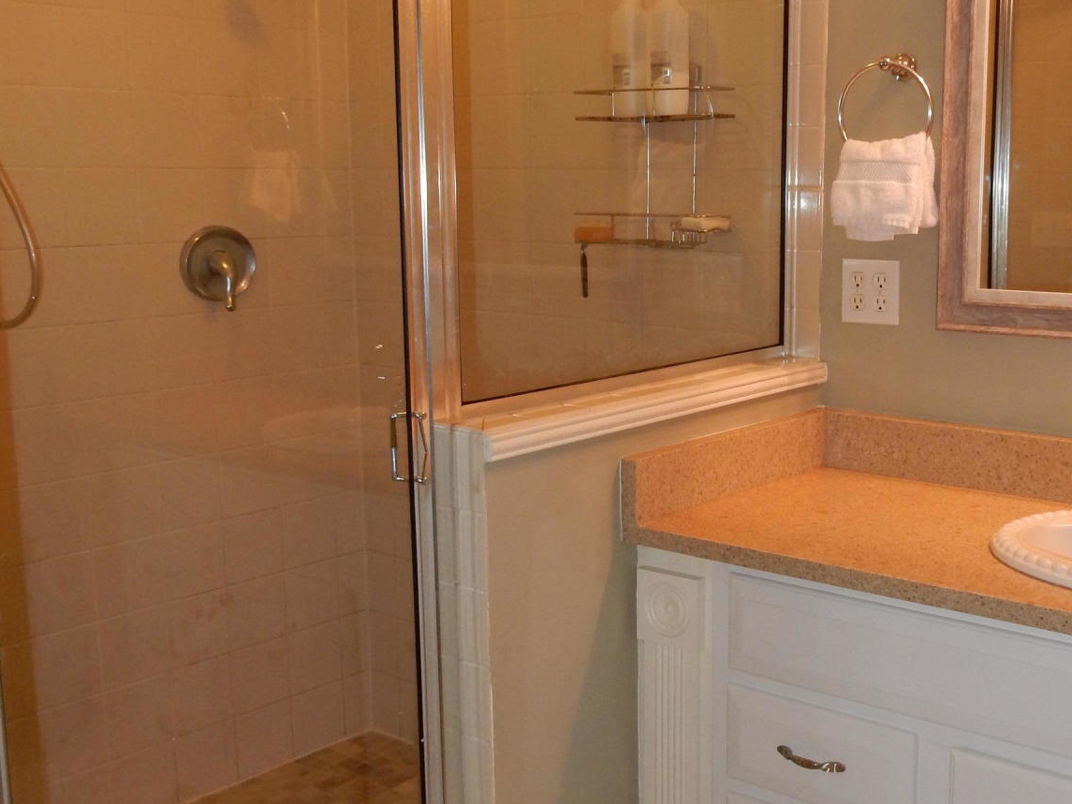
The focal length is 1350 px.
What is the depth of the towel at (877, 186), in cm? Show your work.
Edges: (883, 139), (883, 241)
Physical size ≈ 17.6 cm
Apparent size = 241 - 139 = 102 px
Distance = focal length × physical size / apparent size = 1350 × 17.6 / 102 = 232.9 cm
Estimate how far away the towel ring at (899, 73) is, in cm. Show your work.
Edges: (836, 102), (933, 102)
Physical size ≈ 16.6 cm
Apparent size = 933 - 836 = 97 px
Distance = focal length × physical size / apparent size = 1350 × 16.6 / 97 = 231.0 cm
